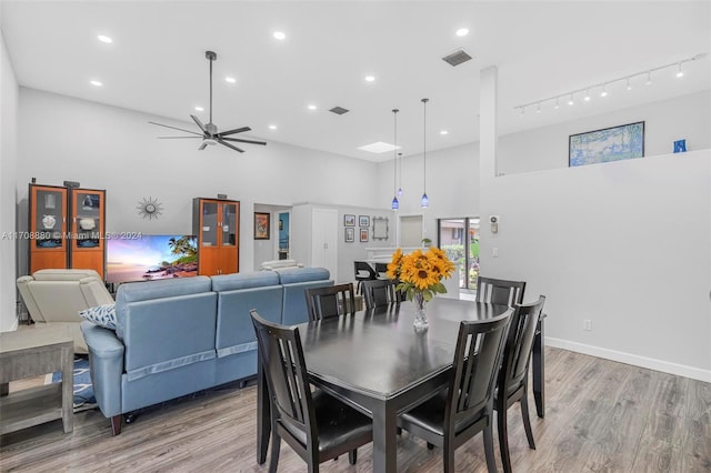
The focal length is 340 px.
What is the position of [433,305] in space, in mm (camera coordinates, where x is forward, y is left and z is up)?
(3002, -682, -605)

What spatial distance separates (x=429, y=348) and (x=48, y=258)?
19.4 feet

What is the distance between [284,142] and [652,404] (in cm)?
775

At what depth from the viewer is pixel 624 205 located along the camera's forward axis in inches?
149

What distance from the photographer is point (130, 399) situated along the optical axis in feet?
7.72

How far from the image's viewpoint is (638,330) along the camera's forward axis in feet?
12.1

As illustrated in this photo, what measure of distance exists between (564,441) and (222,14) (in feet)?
15.4

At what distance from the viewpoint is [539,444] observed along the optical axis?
89.7 inches

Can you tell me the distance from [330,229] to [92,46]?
18.3ft

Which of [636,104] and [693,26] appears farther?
[636,104]

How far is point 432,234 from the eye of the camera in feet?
29.2

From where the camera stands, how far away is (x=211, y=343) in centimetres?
274

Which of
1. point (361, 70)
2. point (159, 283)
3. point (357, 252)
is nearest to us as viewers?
point (159, 283)

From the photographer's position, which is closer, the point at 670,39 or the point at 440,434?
the point at 440,434

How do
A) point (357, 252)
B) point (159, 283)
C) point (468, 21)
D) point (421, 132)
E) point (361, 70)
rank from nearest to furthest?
point (159, 283)
point (468, 21)
point (361, 70)
point (421, 132)
point (357, 252)

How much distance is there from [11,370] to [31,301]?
6.56 ft

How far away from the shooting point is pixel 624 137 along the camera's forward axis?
577 centimetres

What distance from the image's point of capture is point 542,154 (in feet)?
22.2

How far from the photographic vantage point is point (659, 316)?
141 inches

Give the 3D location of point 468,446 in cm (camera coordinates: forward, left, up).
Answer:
(225, -74, -138)

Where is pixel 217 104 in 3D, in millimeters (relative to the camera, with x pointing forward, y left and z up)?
(5840, 2344, 2231)

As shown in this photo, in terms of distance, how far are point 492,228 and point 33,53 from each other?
631 cm

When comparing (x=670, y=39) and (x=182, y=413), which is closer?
(x=182, y=413)
